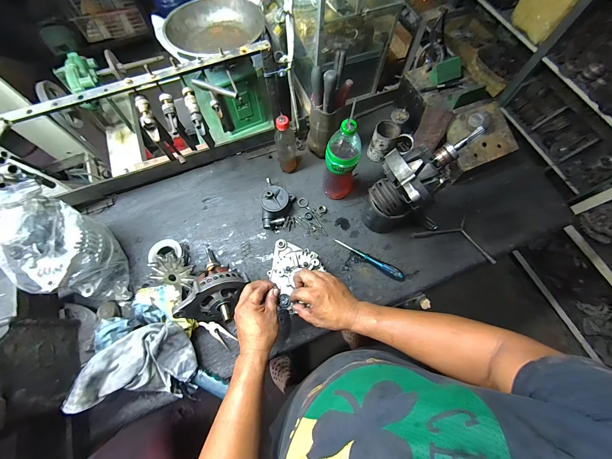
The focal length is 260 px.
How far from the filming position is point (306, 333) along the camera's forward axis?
25.16 inches

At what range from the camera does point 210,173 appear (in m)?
0.788

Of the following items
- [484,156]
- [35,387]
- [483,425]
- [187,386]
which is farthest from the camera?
[484,156]

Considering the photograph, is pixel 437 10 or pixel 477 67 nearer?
pixel 437 10

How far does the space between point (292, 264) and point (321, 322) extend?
147 mm

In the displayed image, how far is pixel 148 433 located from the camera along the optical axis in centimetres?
114.1

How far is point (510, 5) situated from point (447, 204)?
1298mm

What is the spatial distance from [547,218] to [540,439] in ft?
2.598

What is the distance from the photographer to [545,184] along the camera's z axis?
29.48 inches

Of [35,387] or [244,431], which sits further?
[35,387]

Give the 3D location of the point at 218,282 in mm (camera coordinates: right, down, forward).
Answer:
(-184, 112, 546)

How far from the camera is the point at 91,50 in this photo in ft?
6.361

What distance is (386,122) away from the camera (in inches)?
28.73

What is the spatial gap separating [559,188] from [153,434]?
2.264m

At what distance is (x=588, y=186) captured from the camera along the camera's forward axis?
1.228 m

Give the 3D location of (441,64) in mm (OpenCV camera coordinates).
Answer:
(384, -467, 730)

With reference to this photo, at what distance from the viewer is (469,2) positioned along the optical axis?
4.790 ft

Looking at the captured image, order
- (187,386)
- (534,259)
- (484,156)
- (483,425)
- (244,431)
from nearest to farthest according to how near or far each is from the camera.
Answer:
(483,425), (244,431), (187,386), (484,156), (534,259)

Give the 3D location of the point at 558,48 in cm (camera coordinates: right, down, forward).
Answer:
(112.1, -80.4, 114.8)

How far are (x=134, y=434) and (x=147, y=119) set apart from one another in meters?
1.312

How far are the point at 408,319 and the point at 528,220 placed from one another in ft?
1.989

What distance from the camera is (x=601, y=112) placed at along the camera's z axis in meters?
1.070

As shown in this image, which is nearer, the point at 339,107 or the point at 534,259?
the point at 339,107
